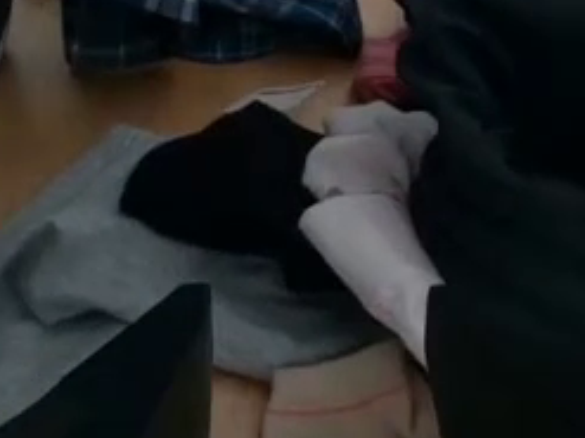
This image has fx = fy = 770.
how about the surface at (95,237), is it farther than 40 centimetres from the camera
no
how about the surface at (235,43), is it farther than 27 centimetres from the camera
yes
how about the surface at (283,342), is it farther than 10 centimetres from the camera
yes
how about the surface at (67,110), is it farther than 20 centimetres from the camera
yes
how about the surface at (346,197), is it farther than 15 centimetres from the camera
yes
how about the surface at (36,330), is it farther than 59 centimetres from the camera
no
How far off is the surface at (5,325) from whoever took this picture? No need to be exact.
29 centimetres
